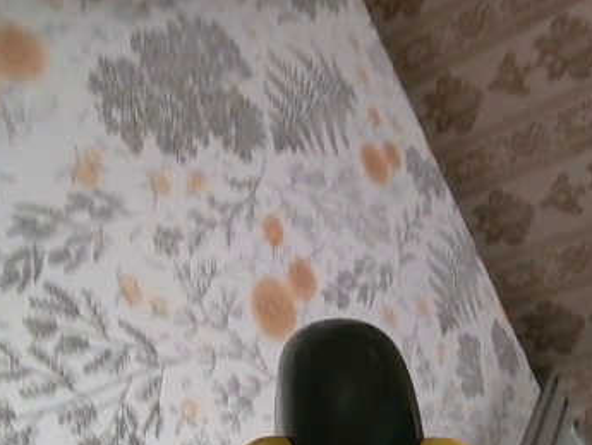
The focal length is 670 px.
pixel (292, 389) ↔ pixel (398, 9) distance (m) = 0.71
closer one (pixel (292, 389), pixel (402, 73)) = pixel (292, 389)
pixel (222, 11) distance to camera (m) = 0.49
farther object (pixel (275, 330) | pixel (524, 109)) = pixel (524, 109)
